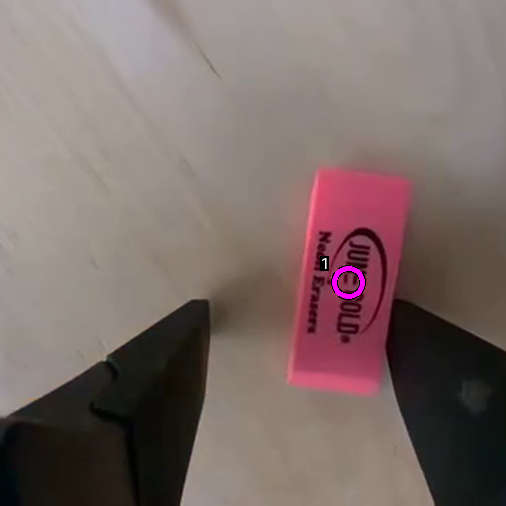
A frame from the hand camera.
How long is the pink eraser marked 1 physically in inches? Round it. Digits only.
2
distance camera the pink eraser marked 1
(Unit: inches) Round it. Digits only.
4
